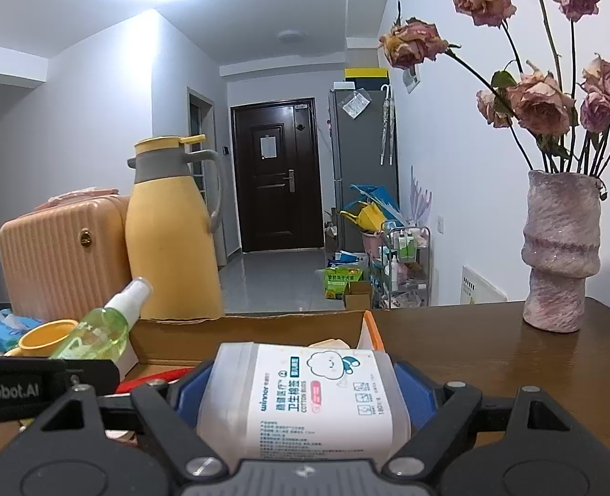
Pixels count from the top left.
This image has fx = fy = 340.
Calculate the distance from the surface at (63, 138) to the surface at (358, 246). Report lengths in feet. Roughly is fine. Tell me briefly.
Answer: ~10 feet
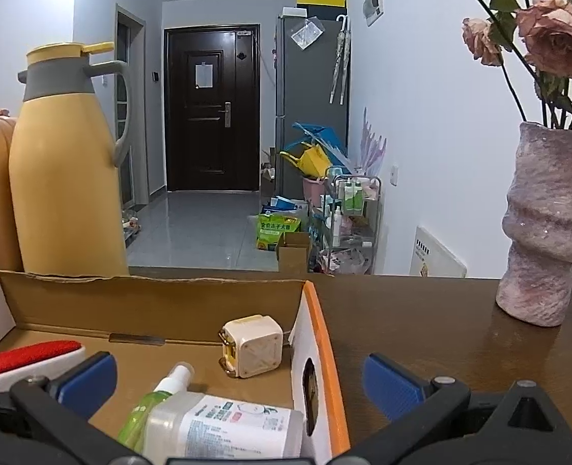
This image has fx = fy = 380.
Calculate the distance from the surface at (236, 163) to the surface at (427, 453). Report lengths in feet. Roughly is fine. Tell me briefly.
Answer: ~15 feet
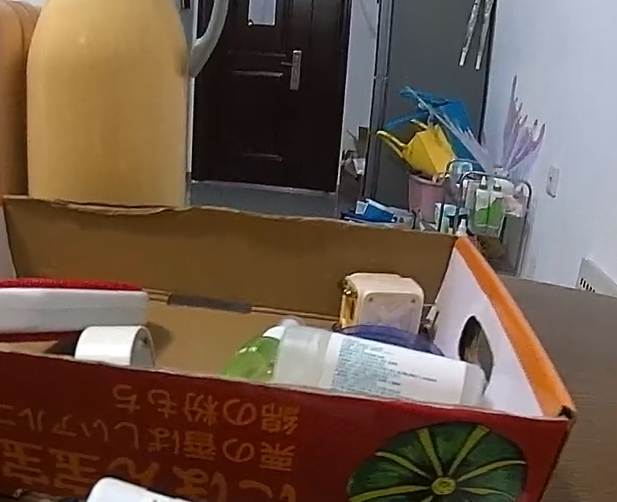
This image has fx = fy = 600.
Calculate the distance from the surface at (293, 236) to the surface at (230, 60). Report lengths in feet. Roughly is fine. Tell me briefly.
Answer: ~15 feet
